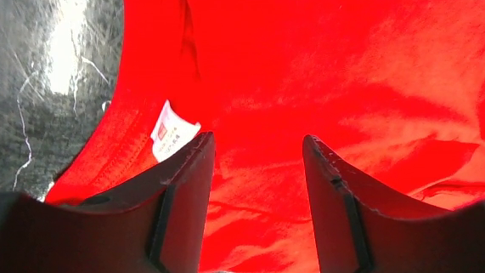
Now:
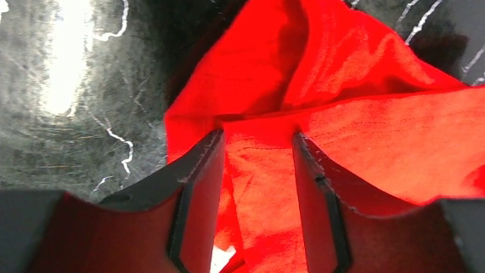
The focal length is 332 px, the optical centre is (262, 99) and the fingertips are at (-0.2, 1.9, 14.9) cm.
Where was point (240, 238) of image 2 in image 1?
[210, 118]
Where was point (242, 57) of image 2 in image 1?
out of view
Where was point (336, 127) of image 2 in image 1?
out of view
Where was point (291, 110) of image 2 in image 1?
out of view
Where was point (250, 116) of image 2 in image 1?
out of view
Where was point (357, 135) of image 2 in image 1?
out of view
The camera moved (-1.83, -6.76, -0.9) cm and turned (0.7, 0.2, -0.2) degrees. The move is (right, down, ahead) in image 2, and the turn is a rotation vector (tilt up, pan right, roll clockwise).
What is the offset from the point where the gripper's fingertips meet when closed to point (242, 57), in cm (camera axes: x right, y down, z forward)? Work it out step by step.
Match in image 1: out of view, so can't triangulate
Depth by eye ≈ 13.0 cm
Right of the camera = (x - centre x) · depth / focal length = (242 - 262) · 13.0 / 332 = -0.8 cm
Down from the camera = (y - centre y) · depth / focal length = (57 - 99) · 13.0 / 332 = -1.6 cm
From the fingertips = (right, down, depth) - fingertips = (-0.8, -1.6, 13.0) - (-0.2, 1.9, 14.9) = (-0.6, -3.5, -1.9) cm
Between the fingers? no
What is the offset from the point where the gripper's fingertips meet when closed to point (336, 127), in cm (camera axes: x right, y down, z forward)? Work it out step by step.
Match in image 1: out of view, so can't triangulate
Depth by eye ≈ 15.2 cm
Right of the camera = (x - centre x) · depth / focal length = (336 - 262) · 15.2 / 332 = 3.4 cm
Down from the camera = (y - centre y) · depth / focal length = (127 - 99) · 15.2 / 332 = 1.3 cm
From the fingertips = (right, down, depth) - fingertips = (3.4, 1.3, 15.2) - (-0.2, 1.9, 14.9) = (3.6, -0.6, 0.3) cm
Between the fingers? maybe
